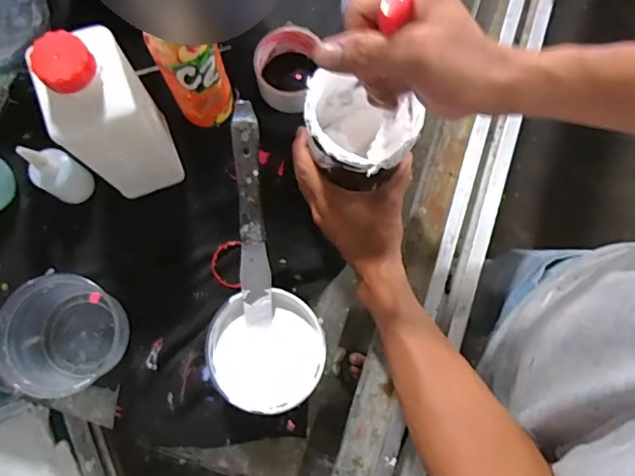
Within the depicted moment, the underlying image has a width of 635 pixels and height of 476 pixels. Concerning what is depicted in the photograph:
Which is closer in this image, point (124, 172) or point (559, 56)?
point (559, 56)

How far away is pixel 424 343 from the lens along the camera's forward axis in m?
0.429

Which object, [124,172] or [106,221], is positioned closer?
[124,172]

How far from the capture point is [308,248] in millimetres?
565

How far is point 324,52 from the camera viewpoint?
312 millimetres

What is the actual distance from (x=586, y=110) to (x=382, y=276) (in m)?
0.220

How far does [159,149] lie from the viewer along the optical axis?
477mm

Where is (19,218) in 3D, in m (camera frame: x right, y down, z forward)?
(-0.329, -0.022, 0.555)

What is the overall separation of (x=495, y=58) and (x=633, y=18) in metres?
1.560

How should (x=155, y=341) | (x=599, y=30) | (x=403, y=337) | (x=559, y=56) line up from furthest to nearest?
(x=599, y=30) > (x=155, y=341) > (x=403, y=337) > (x=559, y=56)

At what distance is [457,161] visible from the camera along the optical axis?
0.583 meters

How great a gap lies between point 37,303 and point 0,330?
0.066 m

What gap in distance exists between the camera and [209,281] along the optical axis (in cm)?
55.1

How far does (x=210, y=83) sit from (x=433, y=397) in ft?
1.172

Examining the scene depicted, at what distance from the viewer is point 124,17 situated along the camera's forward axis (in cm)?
58.2

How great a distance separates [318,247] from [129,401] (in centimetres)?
25.7

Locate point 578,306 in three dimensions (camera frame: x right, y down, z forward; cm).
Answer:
(20.7, 5.5, 39.9)

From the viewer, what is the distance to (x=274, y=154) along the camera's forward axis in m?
0.583

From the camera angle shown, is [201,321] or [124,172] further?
[201,321]

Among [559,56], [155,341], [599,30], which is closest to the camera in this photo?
[559,56]

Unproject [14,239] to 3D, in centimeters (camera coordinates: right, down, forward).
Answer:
(-33.3, 0.1, 55.4)

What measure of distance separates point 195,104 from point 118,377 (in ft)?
0.973

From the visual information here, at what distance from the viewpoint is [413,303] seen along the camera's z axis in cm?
45.7
